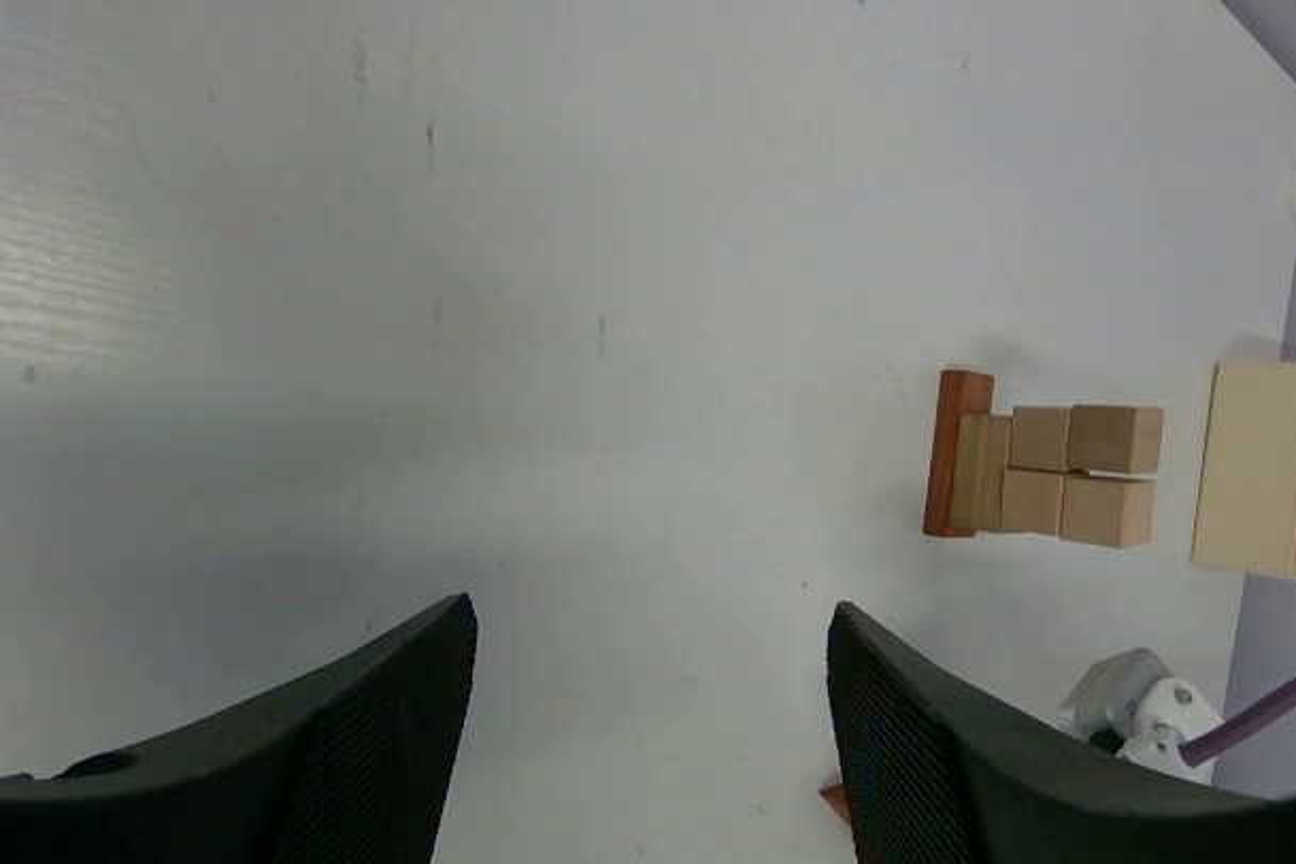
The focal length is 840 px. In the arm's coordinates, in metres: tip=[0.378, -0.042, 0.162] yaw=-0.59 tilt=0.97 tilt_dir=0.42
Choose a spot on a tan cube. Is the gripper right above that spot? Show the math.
Tan cube: pixel (1109, 511)
Where the gripper would land: (376, 526)
Error right in the picture ≈ 0.296 m
Error up in the picture ≈ -0.004 m
Picture right, in the arm's axes = (cos(yaw), sin(yaw)) = (cos(-0.59), sin(-0.59)) = (0.831, -0.556)
Picture up, in the arm's axes = (-sin(yaw), cos(yaw)) = (0.556, 0.831)
Move = error right × picture right + error up × picture up = 0.296 × (0.831, -0.556) + (-0.004) × (0.556, 0.831) = (0.244, -0.168) m
Goal = tip + move = (0.378, -0.042) + (0.244, -0.168) = (0.622, -0.210) m
Length of the move = √(0.244² + (-0.168)²) = 0.296 m
Lined up (within 0.02 m)? 0.296 ≥ 0.02, so no
